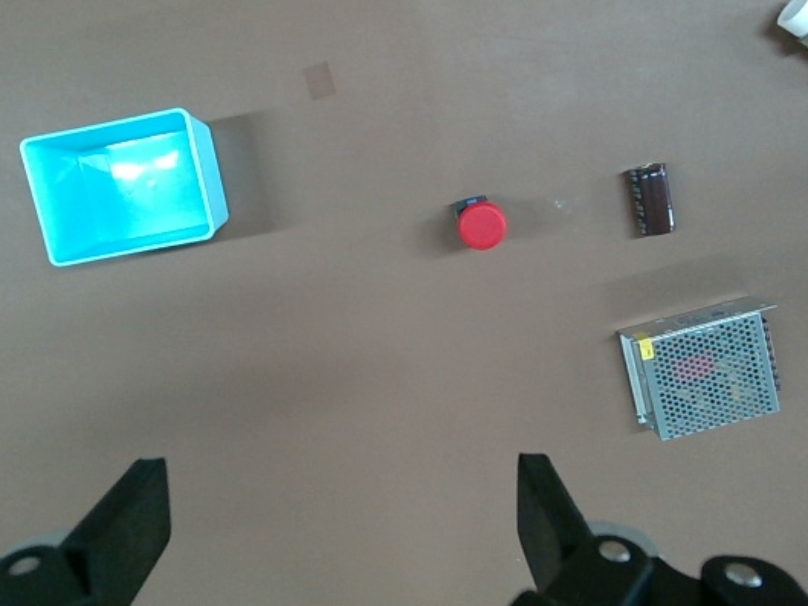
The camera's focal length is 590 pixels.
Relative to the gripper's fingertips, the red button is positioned 8.9 cm right, 5.3 cm up and 31.9 cm forward.
